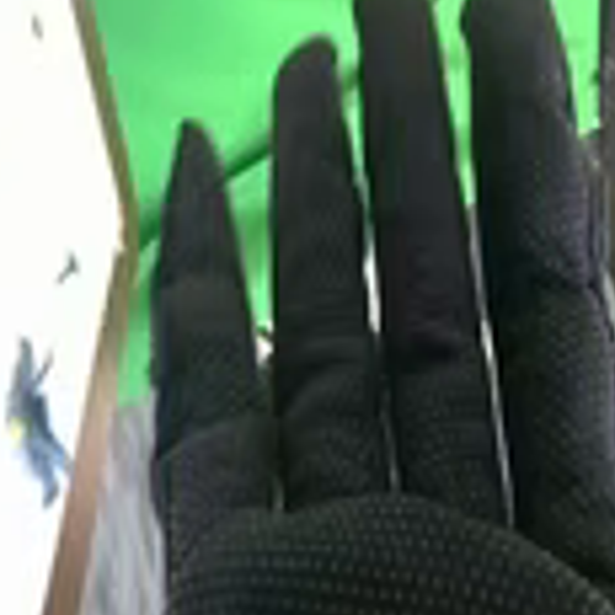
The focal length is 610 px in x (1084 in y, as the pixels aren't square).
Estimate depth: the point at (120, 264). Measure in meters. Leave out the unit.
0.509
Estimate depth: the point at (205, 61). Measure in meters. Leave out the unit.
1.403
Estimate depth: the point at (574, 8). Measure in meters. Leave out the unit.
1.484
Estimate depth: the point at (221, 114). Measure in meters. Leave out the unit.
1.446
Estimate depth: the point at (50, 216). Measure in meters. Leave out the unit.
0.384
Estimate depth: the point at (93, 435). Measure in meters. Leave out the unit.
0.397
